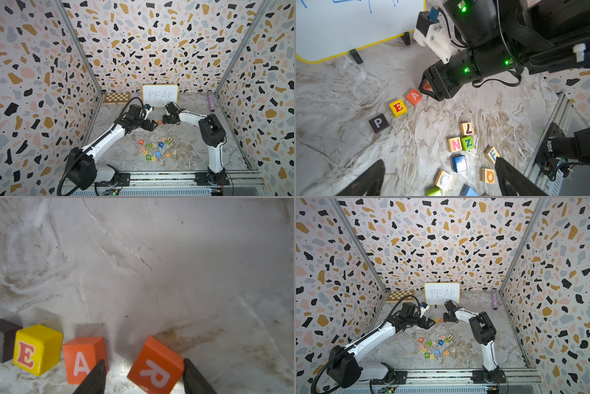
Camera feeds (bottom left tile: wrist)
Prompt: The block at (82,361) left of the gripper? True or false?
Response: true

